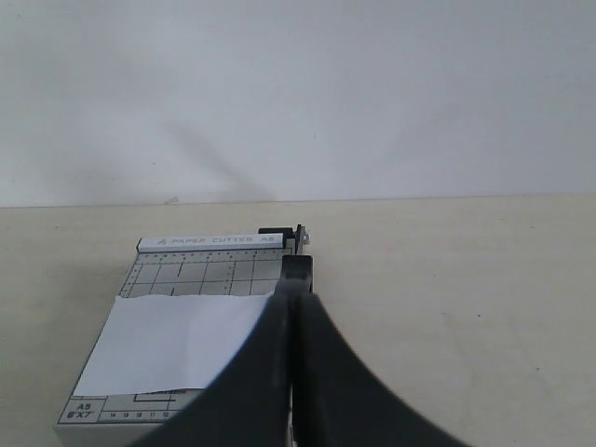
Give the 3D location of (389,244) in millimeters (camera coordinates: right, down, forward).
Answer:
(117, 57, 559)

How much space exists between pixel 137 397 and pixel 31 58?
430mm

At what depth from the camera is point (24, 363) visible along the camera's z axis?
44.0cm

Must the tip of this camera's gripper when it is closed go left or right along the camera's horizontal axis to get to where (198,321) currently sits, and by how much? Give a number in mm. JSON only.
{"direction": "left", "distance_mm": 86}

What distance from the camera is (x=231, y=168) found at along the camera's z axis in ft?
2.081

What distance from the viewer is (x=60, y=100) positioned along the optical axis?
0.593 metres

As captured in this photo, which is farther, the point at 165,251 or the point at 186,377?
the point at 165,251

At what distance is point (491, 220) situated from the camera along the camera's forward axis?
1.933ft

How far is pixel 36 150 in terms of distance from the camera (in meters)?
0.636

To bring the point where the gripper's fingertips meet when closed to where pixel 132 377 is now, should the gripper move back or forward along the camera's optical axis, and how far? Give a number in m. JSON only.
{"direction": "forward", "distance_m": 0.256}

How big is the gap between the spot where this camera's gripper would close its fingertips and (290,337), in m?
0.025

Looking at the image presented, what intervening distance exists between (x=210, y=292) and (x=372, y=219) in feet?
0.811

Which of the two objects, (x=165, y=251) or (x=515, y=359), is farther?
(x=165, y=251)

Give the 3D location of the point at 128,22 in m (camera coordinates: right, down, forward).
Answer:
(-0.189, -0.201, 0.533)

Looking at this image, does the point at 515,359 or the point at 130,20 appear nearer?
the point at 515,359

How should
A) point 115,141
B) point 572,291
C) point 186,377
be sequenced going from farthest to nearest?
point 115,141 > point 572,291 > point 186,377

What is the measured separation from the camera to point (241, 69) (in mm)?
556

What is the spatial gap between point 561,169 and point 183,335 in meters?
0.512

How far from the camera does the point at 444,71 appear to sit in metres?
0.543

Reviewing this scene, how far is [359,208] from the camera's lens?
0.630 meters

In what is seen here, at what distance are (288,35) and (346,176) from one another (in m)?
0.202

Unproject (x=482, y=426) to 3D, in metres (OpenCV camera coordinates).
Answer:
(0.149, 0.179, 0.365)

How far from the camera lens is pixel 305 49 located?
53.7 cm

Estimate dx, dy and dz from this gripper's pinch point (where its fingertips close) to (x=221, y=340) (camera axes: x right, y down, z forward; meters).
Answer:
(-0.063, 0.090, 0.281)

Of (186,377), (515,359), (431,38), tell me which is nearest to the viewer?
(186,377)

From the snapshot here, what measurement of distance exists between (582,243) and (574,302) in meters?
0.105
